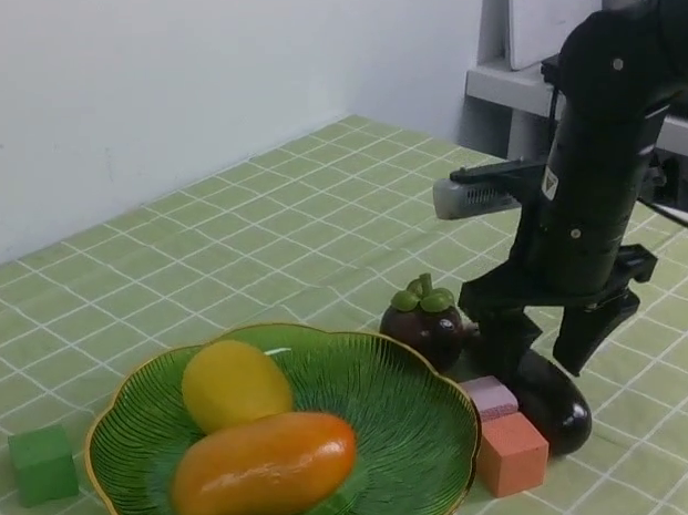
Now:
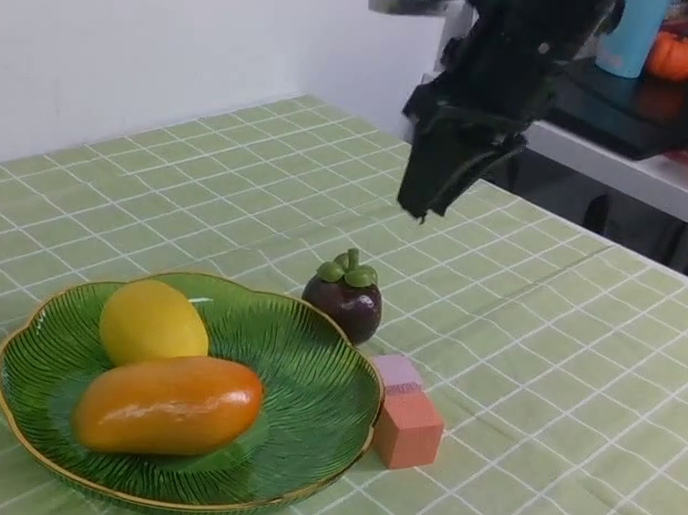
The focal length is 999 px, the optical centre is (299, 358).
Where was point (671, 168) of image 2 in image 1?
out of view
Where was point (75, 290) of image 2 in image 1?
[154, 361]
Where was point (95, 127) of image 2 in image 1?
[148, 187]
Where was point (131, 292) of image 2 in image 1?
[208, 356]
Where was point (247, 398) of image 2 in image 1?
[341, 447]
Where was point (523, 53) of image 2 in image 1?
moved
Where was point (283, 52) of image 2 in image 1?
[321, 78]
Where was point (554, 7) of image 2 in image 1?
moved
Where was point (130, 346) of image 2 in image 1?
[215, 411]
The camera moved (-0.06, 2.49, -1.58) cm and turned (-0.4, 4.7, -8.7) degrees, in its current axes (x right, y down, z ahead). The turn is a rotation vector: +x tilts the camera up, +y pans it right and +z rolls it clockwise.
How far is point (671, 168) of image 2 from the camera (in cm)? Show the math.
Match in image 1: out of view, so can't triangulate
Estimated depth ~ 114.3 cm
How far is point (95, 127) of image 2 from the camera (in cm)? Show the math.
Match in image 1: (148, 187)
Lens distortion: small
With the camera's turn undone = (148, 187) rotated by (0.4, -4.7, 8.7) degrees = (92, 150)
Disparity in y = 150 - 127 = 23 px
Pixels from centre = 150 - 358 = -208 px
Depth = (focal length * move down - pixels from centre * move ahead) / disparity = (999 * 2.49 - (-208) * (-1.58)) / 23 = (2487.51 - 328.64) / 23 = 2158.87 / 23 = 93.9 cm
